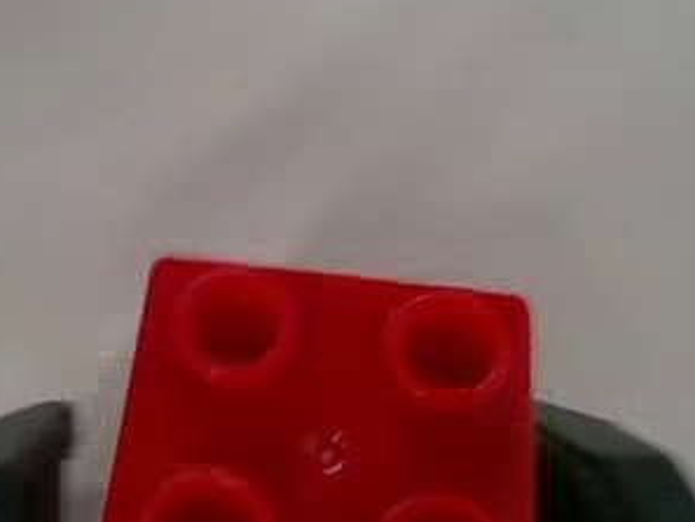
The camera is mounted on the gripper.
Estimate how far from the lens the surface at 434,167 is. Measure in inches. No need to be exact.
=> ~5 in.
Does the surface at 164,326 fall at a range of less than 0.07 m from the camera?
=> No.
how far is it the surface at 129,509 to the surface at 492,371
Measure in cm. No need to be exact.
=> ~3 cm.
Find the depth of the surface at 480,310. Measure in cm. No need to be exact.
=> ~8 cm.
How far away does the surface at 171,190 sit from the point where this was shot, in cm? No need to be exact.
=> ~13 cm.
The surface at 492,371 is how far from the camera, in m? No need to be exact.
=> ~0.08 m.
